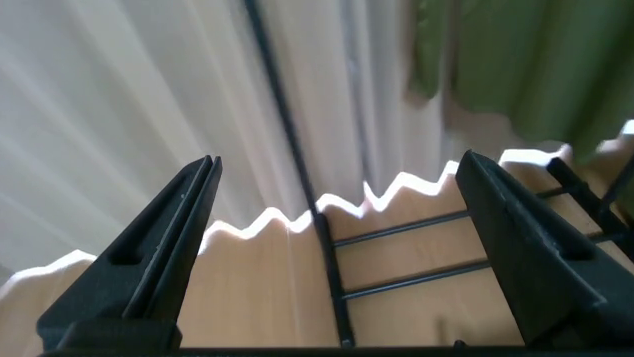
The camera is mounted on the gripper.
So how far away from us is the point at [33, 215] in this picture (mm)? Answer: About 888 mm.
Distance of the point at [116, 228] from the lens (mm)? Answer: About 993 mm.
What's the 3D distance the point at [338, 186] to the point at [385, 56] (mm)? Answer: About 426 mm.
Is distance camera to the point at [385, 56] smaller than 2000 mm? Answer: Yep.
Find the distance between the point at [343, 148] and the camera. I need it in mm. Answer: About 885 mm.
